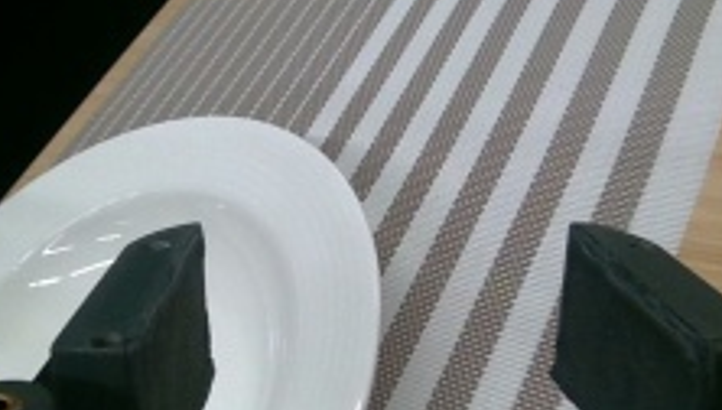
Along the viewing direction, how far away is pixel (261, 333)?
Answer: 22.4 centimetres
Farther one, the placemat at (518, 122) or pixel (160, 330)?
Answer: the placemat at (518, 122)
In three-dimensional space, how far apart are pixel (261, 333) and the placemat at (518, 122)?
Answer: 11.4 centimetres
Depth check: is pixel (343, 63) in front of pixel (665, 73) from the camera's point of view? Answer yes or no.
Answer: no
